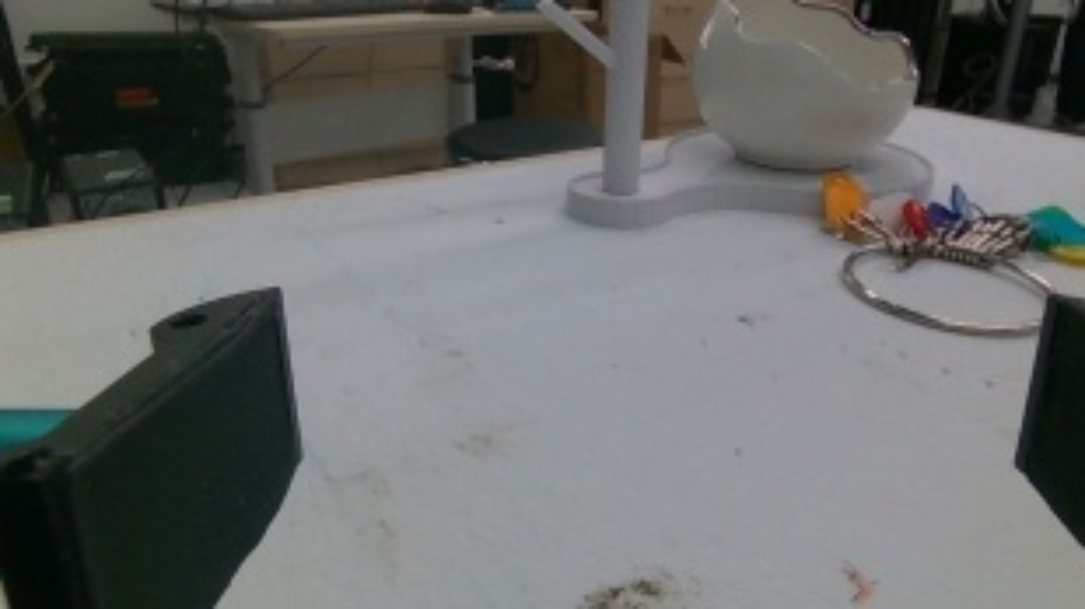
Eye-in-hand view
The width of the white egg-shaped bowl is 12 centimeters.
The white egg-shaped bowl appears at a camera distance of 41 centimeters.
